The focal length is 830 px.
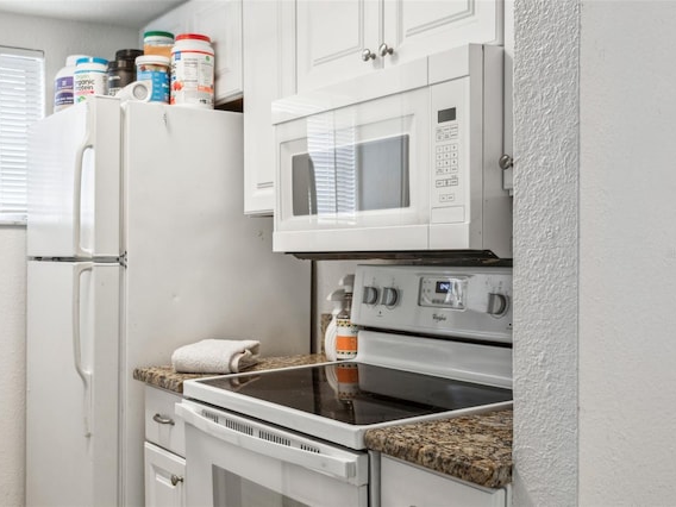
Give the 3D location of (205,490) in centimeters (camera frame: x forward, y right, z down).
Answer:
(204, -33, 58)

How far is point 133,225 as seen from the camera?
250 cm

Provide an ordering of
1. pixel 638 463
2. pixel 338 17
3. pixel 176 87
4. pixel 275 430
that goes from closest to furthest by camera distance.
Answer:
pixel 638 463 → pixel 275 430 → pixel 338 17 → pixel 176 87

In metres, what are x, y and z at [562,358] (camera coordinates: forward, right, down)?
(1.21, 0.33, 0.15)

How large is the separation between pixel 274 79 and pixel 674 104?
4.96 feet

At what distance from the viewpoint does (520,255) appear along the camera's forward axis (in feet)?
4.23

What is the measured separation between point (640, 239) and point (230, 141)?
1767 millimetres

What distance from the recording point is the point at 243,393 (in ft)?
6.37

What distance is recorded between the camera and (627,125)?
3.77ft

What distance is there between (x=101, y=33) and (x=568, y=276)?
8.59ft

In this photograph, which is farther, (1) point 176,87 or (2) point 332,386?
(1) point 176,87

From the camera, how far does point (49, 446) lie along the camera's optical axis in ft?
9.20

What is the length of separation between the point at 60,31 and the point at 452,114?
2.04 metres

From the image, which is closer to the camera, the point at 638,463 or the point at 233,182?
the point at 638,463

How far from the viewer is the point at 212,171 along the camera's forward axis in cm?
266

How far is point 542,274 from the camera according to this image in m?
1.25

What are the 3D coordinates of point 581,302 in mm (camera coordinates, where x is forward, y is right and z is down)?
(1193, 349, 71)

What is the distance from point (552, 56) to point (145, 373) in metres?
1.61

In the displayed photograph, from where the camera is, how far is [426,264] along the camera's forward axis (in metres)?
2.26

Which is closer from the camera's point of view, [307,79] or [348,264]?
[307,79]

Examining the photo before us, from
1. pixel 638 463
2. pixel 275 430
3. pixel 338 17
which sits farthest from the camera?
pixel 338 17

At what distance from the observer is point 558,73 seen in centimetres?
122

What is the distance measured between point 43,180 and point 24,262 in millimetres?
461
